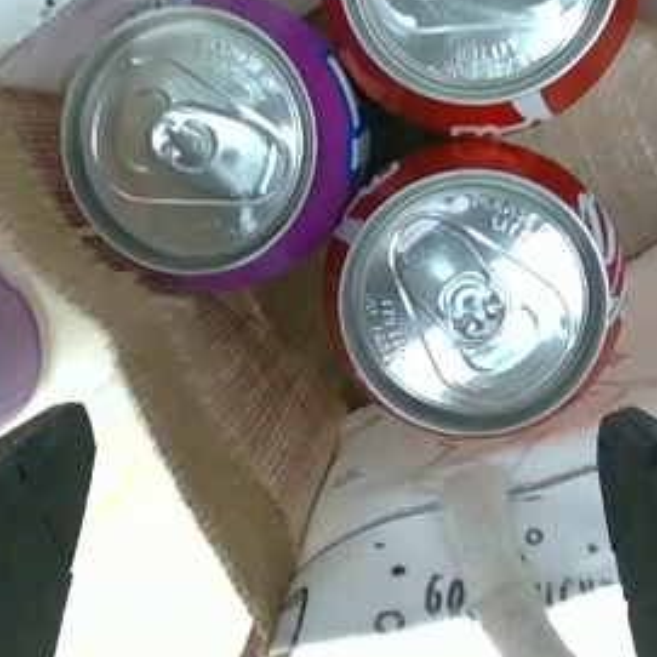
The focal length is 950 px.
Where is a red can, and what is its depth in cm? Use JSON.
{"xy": [476, 260], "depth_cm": 18.8}
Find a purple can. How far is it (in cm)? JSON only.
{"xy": [216, 146], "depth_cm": 19.1}
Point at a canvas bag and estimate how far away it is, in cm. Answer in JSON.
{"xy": [309, 493], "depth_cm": 21.8}
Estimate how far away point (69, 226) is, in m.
0.18
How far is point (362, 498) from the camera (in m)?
0.20
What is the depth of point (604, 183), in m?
0.29
